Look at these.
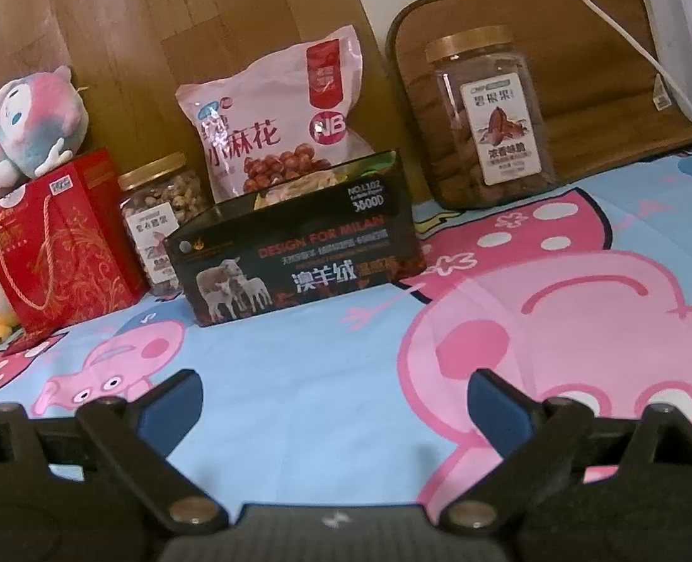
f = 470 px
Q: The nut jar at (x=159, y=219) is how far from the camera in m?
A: 0.49
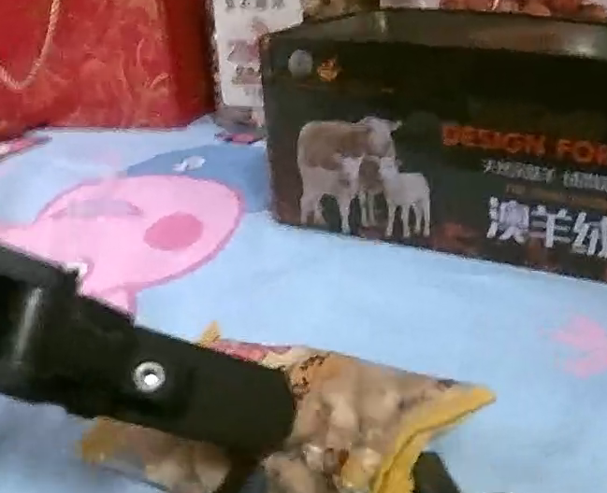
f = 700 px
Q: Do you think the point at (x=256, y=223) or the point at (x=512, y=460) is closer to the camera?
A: point at (x=512, y=460)
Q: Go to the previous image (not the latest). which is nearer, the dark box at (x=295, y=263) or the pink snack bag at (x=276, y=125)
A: dark box
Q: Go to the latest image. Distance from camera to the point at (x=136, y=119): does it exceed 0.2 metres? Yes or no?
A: Yes.
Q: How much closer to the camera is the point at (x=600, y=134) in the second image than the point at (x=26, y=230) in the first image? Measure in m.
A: 0.27
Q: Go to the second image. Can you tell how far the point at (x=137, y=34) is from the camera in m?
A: 0.45
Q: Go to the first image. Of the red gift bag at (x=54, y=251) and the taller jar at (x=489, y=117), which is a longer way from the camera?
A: red gift bag
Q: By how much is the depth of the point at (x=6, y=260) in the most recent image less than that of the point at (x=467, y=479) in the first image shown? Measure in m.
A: 0.08
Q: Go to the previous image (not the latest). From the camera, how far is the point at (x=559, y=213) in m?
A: 0.36
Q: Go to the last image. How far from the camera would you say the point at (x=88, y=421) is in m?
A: 0.19
